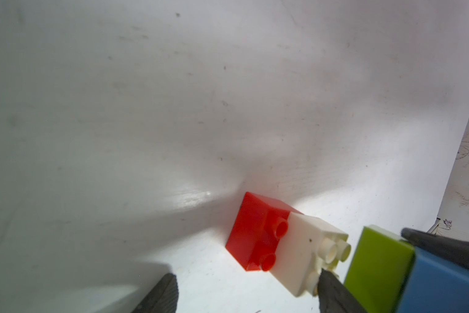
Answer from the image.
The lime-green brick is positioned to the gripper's right.
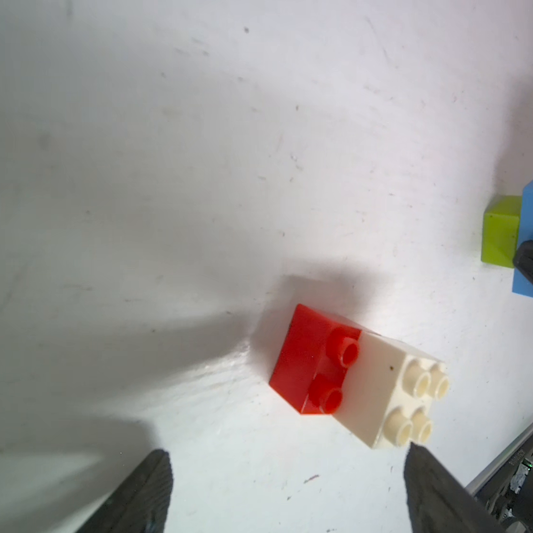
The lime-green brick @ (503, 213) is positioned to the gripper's right.
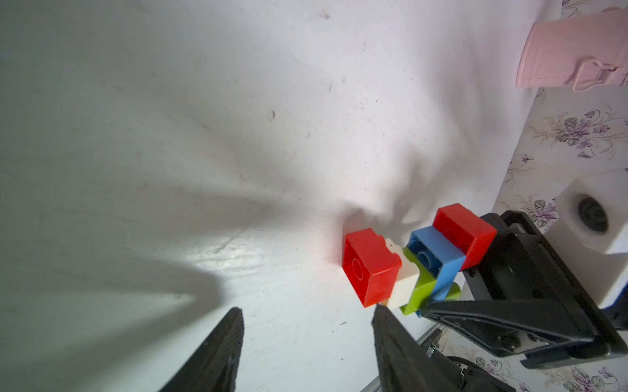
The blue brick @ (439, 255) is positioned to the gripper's right.
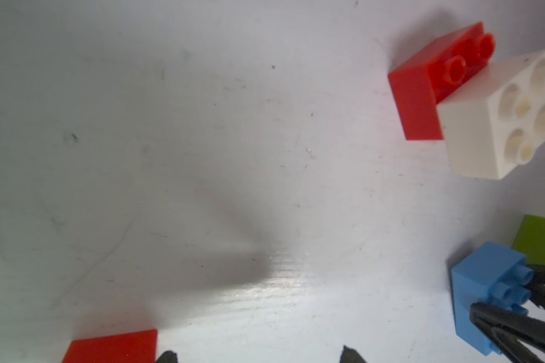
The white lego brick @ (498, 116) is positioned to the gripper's right.
